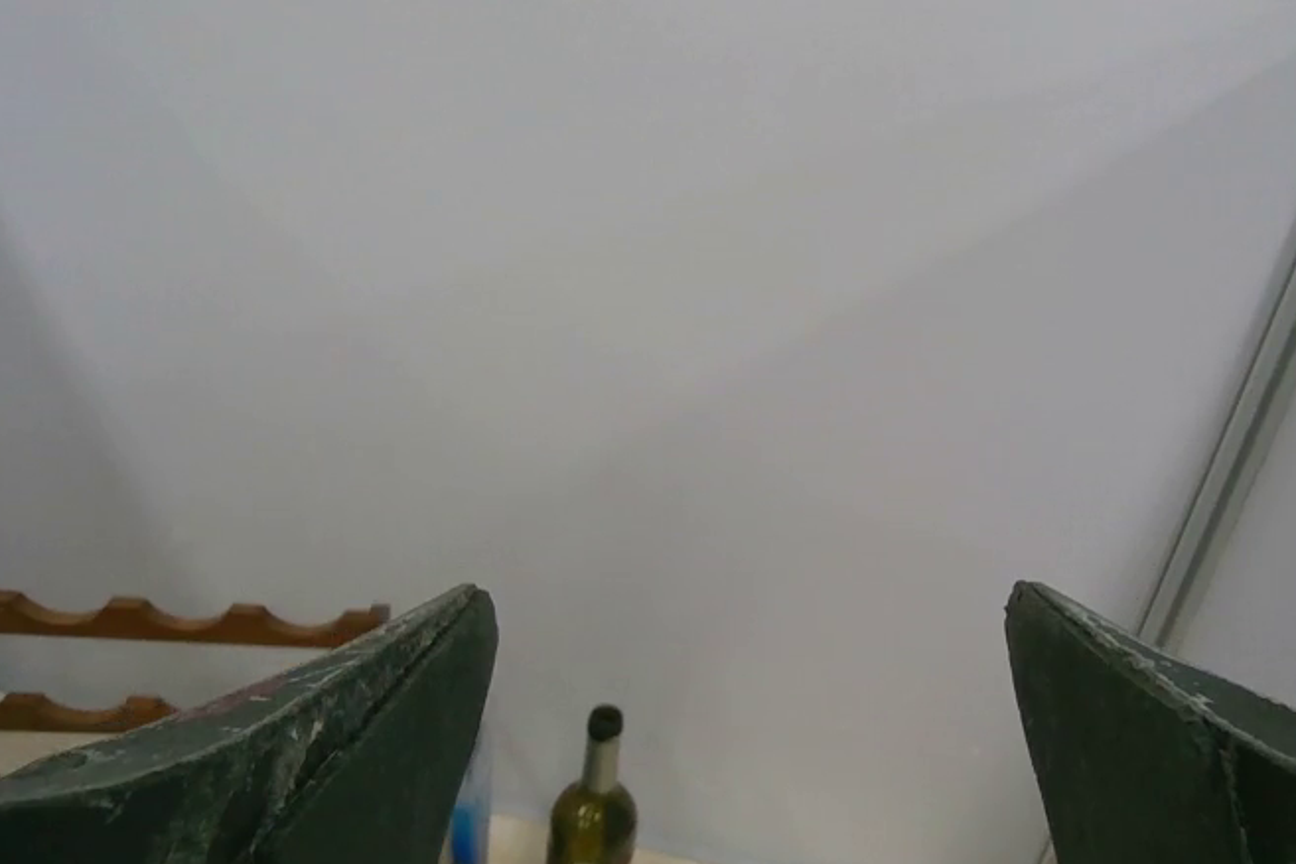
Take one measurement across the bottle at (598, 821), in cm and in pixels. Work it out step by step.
Real span ≈ 7.0 cm
Opposite edges: (551, 816), (635, 826)
Span in the image = √((635 - 551)² + (826 - 816)²) = 85 px
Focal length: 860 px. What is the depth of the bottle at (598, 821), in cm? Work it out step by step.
Distance = focal length · real span / span in the image = 860 · 7.0 / 85 = 70.8 cm
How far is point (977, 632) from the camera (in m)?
0.794
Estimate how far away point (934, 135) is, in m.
0.637
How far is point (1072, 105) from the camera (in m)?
0.618
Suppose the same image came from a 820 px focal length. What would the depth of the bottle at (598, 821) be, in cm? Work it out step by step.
Distance = focal length · real span / span in the image = 820 · 7.0 / 85 = 67.5 cm
